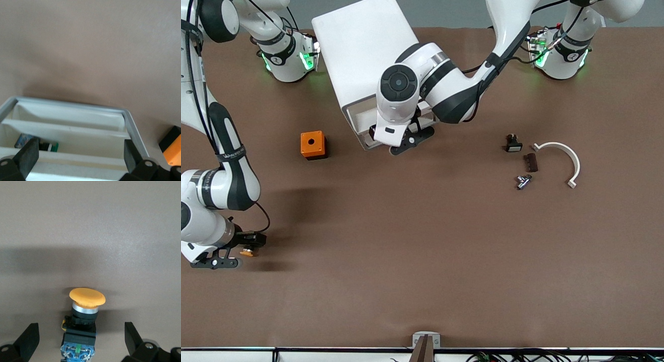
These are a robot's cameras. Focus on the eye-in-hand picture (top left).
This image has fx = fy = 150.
The Euclidean distance from the gripper fingertips to the pulled-out top drawer at (70, 128) is 122 mm.
